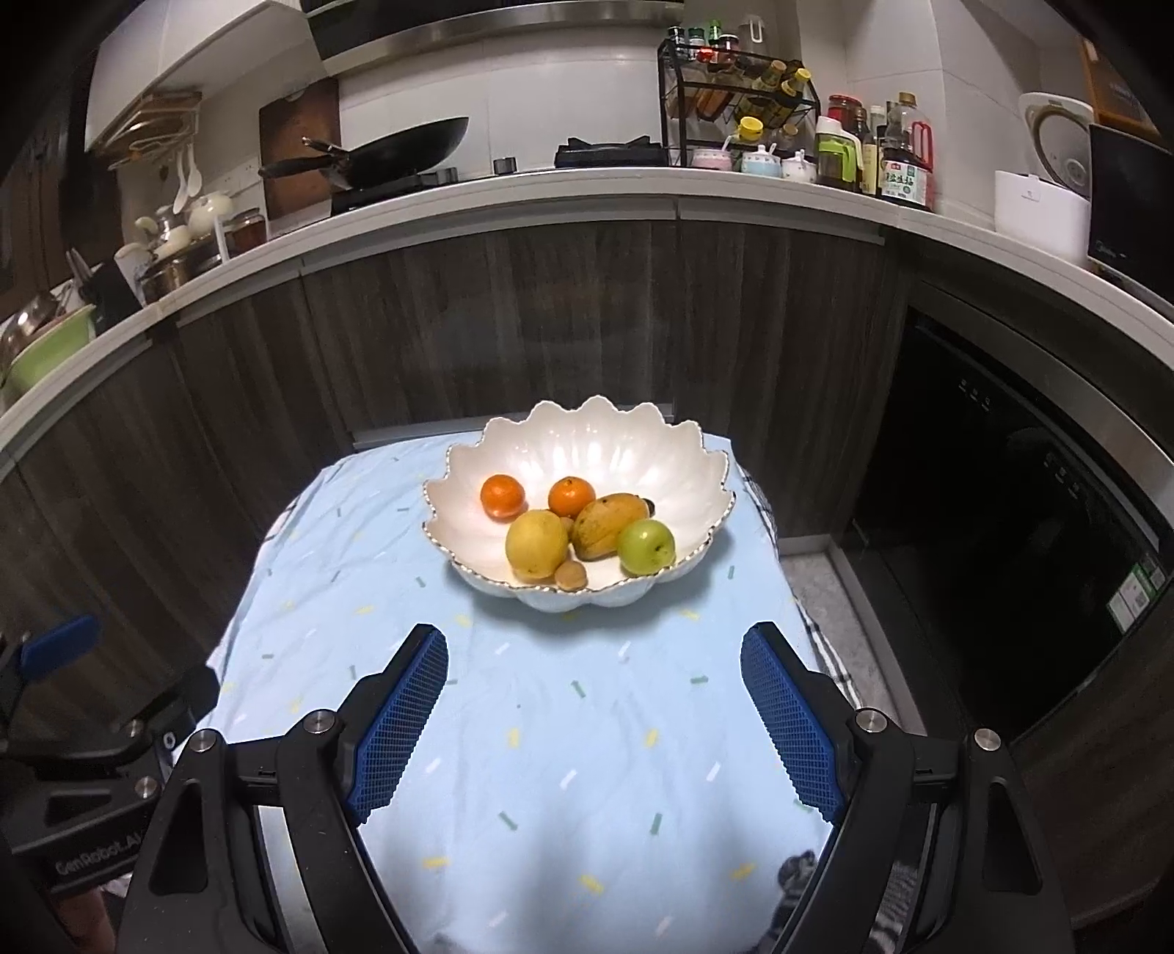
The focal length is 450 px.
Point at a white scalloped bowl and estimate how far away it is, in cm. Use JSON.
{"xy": [625, 452], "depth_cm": 49.8}
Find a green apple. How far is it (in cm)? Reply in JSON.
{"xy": [646, 548], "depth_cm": 36.0}
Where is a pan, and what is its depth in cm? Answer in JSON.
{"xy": [413, 150], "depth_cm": 60.9}
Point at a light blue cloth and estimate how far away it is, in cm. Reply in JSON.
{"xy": [593, 793], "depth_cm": 24.7}
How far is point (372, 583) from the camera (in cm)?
39.8
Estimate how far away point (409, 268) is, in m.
0.563
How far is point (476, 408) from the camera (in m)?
0.724
